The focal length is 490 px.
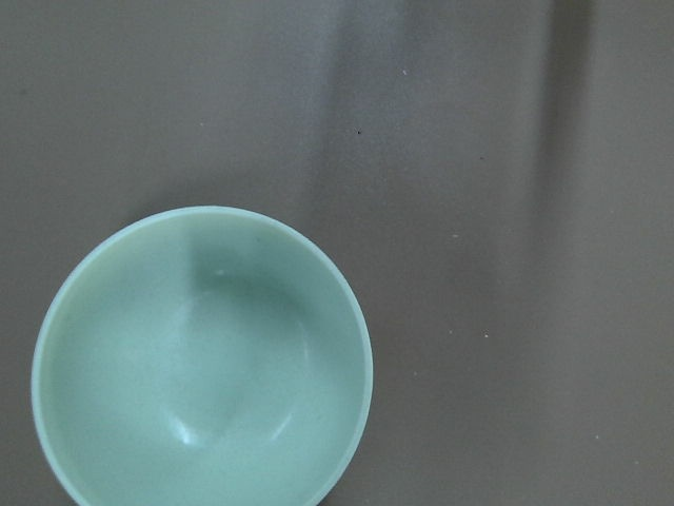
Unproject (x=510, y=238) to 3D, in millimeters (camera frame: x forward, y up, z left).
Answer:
(265, 7, -94)

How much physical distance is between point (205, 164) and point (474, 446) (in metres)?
0.20

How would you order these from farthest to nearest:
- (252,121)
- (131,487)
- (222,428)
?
(252,121), (222,428), (131,487)

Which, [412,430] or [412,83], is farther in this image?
[412,83]

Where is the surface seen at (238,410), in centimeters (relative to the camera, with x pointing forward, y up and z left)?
(24.3, -7.9, 5.0)

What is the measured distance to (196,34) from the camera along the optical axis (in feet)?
0.89

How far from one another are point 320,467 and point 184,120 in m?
0.19

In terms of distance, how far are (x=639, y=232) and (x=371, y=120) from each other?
16.1 cm

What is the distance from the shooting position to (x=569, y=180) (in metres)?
0.27

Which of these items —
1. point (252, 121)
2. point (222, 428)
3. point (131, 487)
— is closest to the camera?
point (131, 487)

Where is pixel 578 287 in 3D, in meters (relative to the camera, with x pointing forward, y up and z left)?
(0.264, -0.019, -0.130)

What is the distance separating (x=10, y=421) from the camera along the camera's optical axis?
0.24 metres

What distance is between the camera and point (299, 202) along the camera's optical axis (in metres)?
0.26

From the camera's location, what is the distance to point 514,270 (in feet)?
0.86

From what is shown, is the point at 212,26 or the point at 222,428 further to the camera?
the point at 212,26

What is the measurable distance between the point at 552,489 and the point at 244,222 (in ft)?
0.68

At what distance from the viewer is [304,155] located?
265 millimetres

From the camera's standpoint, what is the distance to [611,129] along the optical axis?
0.906 feet

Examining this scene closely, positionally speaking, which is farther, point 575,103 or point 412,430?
point 575,103

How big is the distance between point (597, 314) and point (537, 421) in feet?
0.22

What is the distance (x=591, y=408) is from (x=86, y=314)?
25.2cm

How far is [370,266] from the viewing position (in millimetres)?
260

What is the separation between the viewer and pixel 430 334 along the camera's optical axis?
0.842 feet
